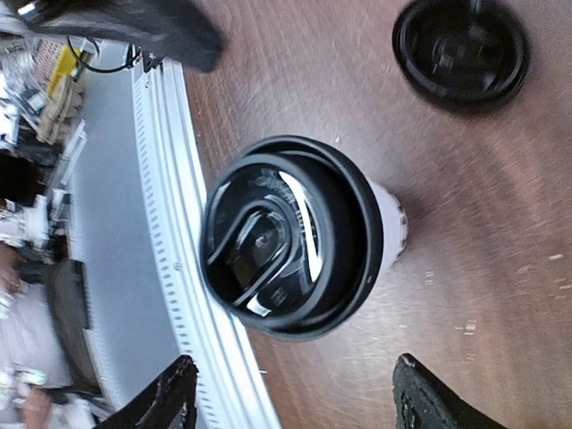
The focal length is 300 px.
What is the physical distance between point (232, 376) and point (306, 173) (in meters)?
0.28

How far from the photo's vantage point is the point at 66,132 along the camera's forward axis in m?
0.66

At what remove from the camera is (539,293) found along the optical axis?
147 mm

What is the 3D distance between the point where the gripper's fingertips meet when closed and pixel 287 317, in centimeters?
2.2

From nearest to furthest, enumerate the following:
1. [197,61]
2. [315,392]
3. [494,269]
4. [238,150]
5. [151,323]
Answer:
[197,61] < [494,269] < [315,392] < [238,150] < [151,323]

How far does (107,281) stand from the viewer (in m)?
0.48

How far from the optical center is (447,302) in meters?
0.18

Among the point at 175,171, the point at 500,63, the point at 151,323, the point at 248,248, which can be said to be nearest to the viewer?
the point at 248,248

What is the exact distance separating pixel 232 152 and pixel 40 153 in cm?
306.9

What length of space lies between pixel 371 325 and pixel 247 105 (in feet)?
0.75

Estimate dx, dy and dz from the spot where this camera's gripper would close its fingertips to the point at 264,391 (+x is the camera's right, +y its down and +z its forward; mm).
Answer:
(-28, 129, 181)

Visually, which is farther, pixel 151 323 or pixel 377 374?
pixel 151 323

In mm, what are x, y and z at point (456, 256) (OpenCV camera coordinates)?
(111, 30, 182)

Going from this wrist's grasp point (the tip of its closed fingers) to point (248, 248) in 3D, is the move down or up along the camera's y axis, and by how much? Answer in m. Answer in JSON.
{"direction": "up", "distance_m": 0.040}

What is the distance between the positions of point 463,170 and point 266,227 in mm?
144

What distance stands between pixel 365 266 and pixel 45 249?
1107 mm

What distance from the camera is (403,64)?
163 mm

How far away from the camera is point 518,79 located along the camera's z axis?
0.13m

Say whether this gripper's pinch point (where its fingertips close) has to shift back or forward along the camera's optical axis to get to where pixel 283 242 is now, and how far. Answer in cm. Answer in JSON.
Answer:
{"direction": "forward", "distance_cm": 1.9}

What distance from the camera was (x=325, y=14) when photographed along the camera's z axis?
23.6 centimetres

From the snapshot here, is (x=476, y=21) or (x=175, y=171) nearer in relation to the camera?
(x=476, y=21)

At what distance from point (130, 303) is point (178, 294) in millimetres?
149

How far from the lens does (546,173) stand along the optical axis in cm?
14.6

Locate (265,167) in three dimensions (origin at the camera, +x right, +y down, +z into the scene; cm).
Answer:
(-0.9, -1.7, 11.5)

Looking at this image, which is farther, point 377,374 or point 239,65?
point 239,65

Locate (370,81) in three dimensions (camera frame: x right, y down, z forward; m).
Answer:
(0.062, -0.101, 0.216)

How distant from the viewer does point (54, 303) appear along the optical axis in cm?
70.1
